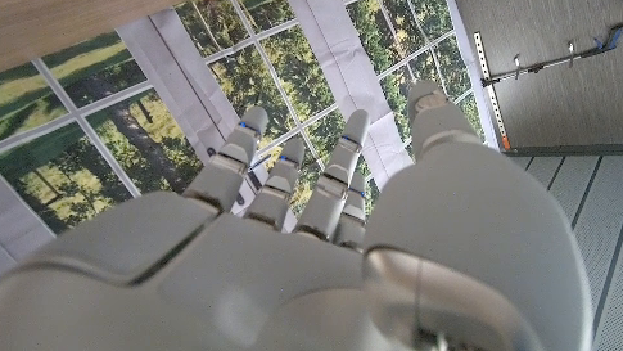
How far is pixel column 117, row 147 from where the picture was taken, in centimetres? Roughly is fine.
Somewhere near 54 centimetres.
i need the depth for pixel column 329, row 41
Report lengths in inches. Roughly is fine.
About 28 inches.
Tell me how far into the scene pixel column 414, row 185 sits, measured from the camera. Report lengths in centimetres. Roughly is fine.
Its depth is about 6 centimetres.
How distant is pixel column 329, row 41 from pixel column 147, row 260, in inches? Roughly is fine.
Looks like 28 inches.
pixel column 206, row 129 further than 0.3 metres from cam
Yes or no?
yes
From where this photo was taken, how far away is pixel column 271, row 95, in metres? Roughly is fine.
0.64 metres from the camera.
